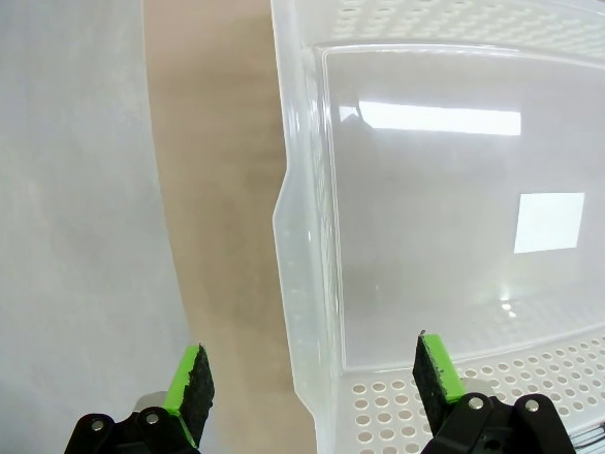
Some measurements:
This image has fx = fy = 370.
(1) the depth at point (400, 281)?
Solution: 198 mm
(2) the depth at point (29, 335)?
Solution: 333 mm
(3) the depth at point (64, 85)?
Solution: 299 mm
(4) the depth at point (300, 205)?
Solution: 111 mm
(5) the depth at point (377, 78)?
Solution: 165 mm
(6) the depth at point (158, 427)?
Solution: 86 mm
